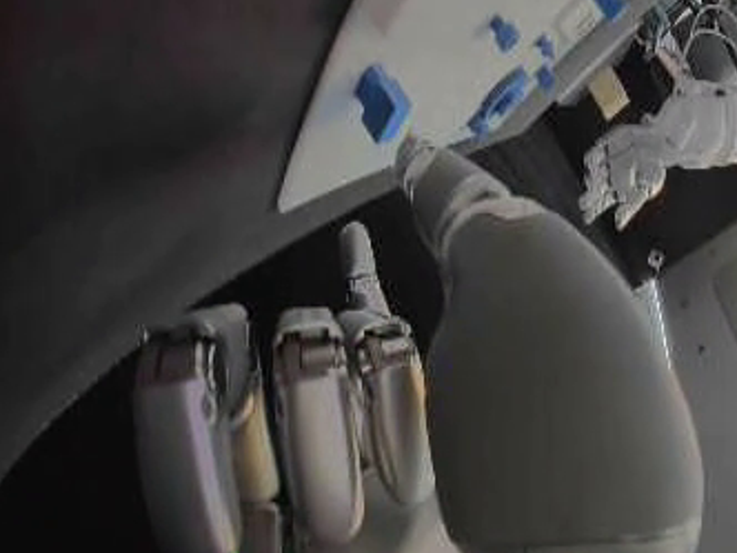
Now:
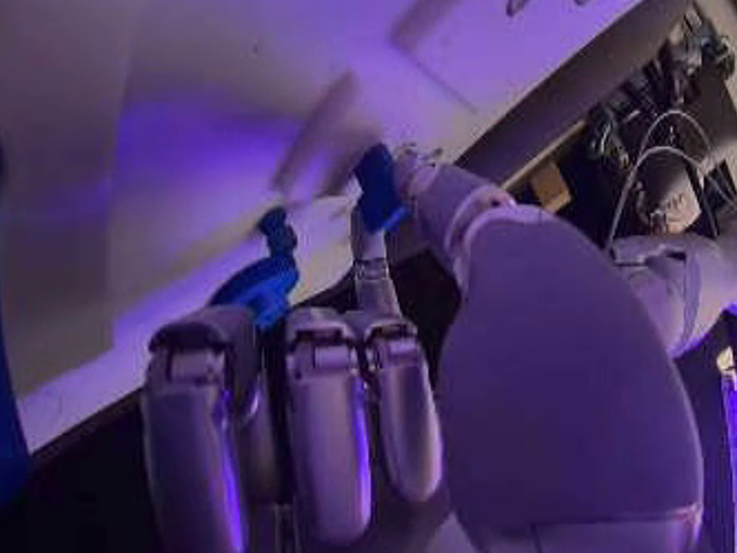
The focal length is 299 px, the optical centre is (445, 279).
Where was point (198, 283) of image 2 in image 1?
[505, 64]
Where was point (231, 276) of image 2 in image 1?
[508, 70]
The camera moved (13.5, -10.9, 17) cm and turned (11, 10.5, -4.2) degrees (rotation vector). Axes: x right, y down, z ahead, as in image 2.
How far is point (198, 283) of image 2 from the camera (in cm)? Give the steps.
Match in image 1: (505, 64)
Lens distortion: too large to triangulate
Estimated depth ≈ 11.4 cm
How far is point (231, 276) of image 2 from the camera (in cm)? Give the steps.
Match in image 1: (508, 70)
Lens distortion: too large to triangulate
Estimated depth ≈ 13.6 cm
